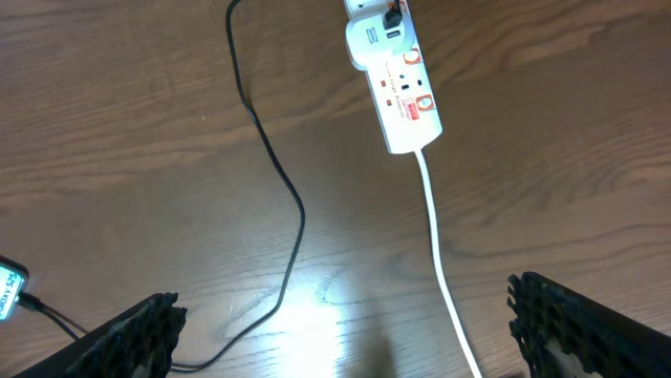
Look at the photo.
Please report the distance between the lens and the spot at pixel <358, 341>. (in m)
0.434

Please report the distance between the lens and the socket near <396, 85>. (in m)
0.381

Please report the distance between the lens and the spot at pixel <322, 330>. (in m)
0.433

